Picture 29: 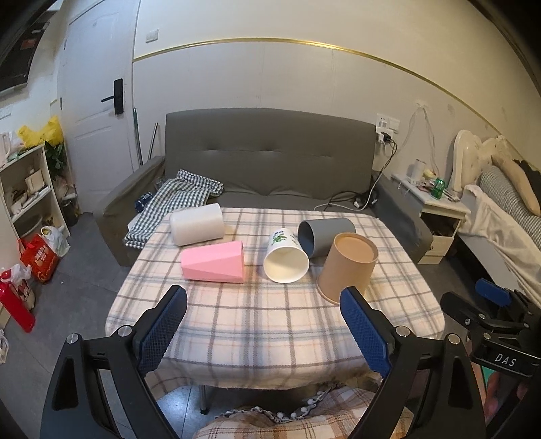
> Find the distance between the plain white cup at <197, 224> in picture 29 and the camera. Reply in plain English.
The z-distance from the camera to the plain white cup at <197, 224> in picture 29 is 37.9 centimeters.
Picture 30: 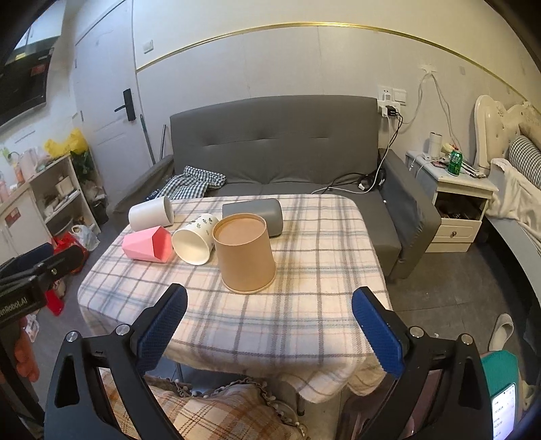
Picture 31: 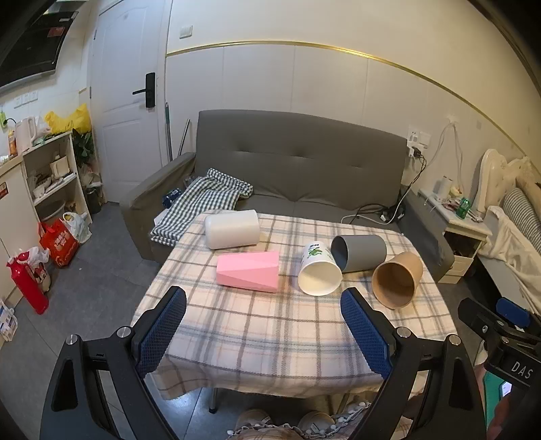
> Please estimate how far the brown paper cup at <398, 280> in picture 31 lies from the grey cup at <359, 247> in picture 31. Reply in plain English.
Straight-line distance, the brown paper cup at <398, 280> in picture 31 to the grey cup at <359, 247> in picture 31: 12.6 centimeters.
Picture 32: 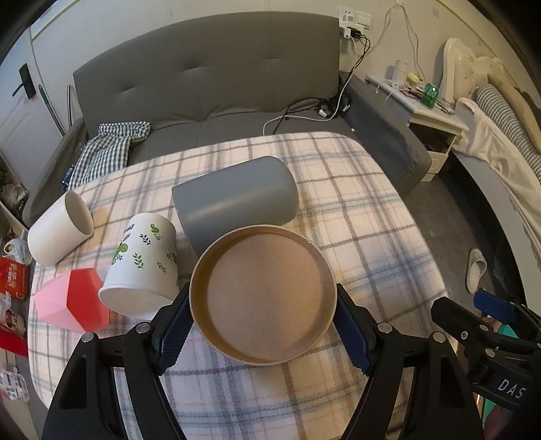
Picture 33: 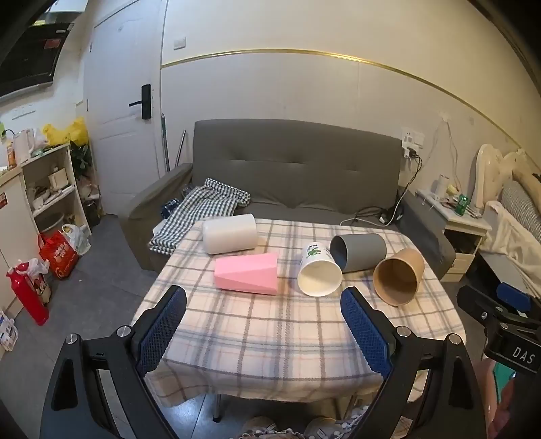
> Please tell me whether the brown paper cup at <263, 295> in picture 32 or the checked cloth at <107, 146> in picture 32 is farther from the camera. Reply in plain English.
Between the brown paper cup at <263, 295> in picture 32 and the checked cloth at <107, 146> in picture 32, the greater distance from the camera belongs to the checked cloth.
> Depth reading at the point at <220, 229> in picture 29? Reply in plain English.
The camera depth at the point at <220, 229> in picture 29 is 39.9 centimeters.
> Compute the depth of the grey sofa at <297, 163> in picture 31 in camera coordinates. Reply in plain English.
Looking through the camera, the grey sofa at <297, 163> in picture 31 is about 101.2 centimeters away.
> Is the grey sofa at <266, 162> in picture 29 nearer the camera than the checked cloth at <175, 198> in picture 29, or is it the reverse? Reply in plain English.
Between the grey sofa at <266, 162> in picture 29 and the checked cloth at <175, 198> in picture 29, the one more in the foreground is the checked cloth.
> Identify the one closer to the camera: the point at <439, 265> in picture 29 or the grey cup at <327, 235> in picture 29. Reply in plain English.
Of the point at <439, 265> in picture 29 and the grey cup at <327, 235> in picture 29, the camera is closer to the grey cup at <327, 235> in picture 29.
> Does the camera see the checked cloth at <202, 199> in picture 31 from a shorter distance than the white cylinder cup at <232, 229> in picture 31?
No.
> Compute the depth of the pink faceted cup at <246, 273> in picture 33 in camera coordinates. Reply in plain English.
The z-distance from the camera to the pink faceted cup at <246, 273> in picture 33 is 30.4 centimeters.
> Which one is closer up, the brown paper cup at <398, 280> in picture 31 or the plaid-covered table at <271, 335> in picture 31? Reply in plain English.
Between the brown paper cup at <398, 280> in picture 31 and the plaid-covered table at <271, 335> in picture 31, the one that comes first in depth is the plaid-covered table.
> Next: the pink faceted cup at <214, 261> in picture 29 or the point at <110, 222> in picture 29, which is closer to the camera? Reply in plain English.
In the comparison between the pink faceted cup at <214, 261> in picture 29 and the point at <110, 222> in picture 29, the closer to the camera is the pink faceted cup at <214, 261> in picture 29.
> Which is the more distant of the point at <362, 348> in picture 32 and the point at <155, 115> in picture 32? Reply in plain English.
Comparing how far the point at <362, 348> in picture 32 and the point at <155, 115> in picture 32 are from the camera, the farther is the point at <155, 115> in picture 32.
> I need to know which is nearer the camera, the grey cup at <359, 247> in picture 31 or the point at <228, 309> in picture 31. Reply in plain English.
Looking at the grey cup at <359, 247> in picture 31 and the point at <228, 309> in picture 31, what sits nearer the lens is the point at <228, 309> in picture 31.
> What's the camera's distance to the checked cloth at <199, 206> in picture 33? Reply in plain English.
Along the camera's viewing axis, the checked cloth at <199, 206> in picture 33 is 92.1 centimeters out.
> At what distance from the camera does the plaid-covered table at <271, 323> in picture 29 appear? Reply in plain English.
The plaid-covered table at <271, 323> in picture 29 lies at roughly 27.3 centimeters from the camera.
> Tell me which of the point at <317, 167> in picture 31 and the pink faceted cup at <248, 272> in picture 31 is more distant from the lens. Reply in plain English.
Seen from the camera, of the point at <317, 167> in picture 31 and the pink faceted cup at <248, 272> in picture 31 the further one is the point at <317, 167> in picture 31.
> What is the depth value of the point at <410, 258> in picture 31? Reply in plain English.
Along the camera's viewing axis, the point at <410, 258> in picture 31 is 30.5 centimeters out.
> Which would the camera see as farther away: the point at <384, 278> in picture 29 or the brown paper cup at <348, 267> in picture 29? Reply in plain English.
Between the point at <384, 278> in picture 29 and the brown paper cup at <348, 267> in picture 29, the one lying at greater depth is the point at <384, 278> in picture 29.
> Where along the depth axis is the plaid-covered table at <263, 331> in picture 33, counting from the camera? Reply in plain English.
The distance between the lens and the plaid-covered table at <263, 331> in picture 33 is 26.9 centimeters.
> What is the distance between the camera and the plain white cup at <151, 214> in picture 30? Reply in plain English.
The plain white cup at <151, 214> in picture 30 sits 41.9 centimeters from the camera.
